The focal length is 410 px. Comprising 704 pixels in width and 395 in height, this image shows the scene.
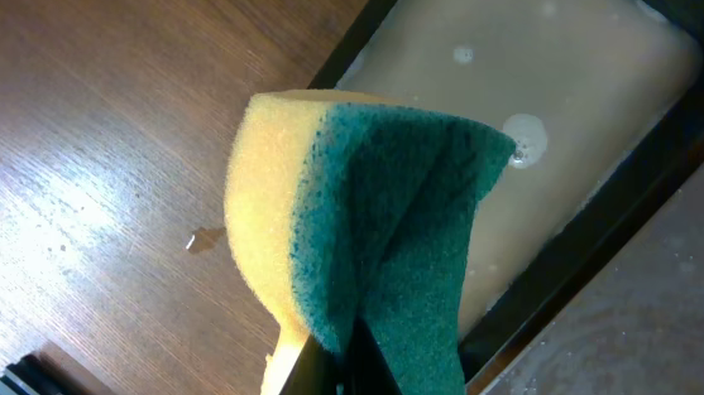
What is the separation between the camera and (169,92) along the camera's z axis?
29.6 cm

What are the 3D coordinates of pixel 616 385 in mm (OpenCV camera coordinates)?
(181, 129, 281)

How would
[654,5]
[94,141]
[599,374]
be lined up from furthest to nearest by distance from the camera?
[94,141]
[599,374]
[654,5]

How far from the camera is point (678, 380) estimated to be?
10.87 inches

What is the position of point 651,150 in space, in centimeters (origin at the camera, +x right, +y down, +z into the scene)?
(18.9, -3.0, 26.0)

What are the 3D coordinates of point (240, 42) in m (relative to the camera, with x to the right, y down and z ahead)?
(-0.078, -0.109, 0.286)

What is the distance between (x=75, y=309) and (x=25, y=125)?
0.152m

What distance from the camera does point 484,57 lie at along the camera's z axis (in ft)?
0.870

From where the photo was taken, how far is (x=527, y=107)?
266 millimetres

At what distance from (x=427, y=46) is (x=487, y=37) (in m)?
0.038

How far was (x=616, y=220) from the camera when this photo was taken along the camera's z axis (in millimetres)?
268

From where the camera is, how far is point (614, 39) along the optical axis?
0.833 ft

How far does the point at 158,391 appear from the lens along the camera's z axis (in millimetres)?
327

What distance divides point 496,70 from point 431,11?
56 mm

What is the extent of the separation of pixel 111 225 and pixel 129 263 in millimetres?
33

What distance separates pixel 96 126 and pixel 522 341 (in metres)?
0.349

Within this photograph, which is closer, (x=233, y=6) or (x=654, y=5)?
(x=654, y=5)

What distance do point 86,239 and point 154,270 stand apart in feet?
0.203

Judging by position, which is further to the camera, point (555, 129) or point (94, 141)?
point (94, 141)

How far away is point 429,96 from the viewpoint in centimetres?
27.2

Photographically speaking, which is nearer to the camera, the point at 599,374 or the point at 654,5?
the point at 654,5

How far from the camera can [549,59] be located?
0.854 feet

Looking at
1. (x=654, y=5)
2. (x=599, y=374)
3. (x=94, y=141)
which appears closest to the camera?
(x=654, y=5)
